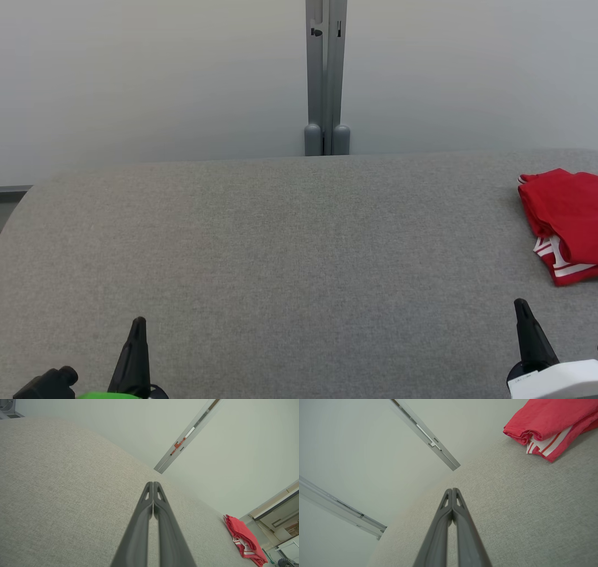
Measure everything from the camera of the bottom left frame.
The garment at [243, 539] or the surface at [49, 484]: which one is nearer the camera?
the surface at [49, 484]

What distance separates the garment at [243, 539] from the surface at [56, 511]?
about 64 centimetres

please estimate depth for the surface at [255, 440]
about 72 centimetres

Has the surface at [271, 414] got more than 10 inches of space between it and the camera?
yes

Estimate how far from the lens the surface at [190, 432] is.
about 72 centimetres

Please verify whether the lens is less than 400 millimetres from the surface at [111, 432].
no

